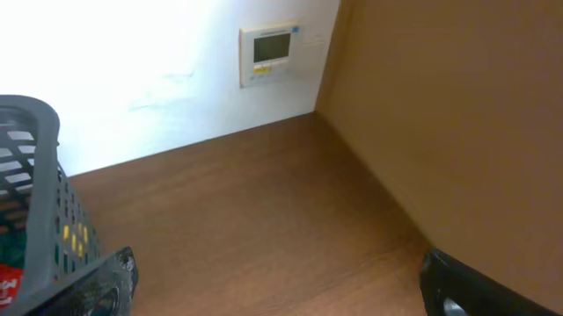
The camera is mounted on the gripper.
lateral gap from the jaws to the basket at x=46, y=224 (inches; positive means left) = 7.9
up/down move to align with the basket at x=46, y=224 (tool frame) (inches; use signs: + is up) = -3.2
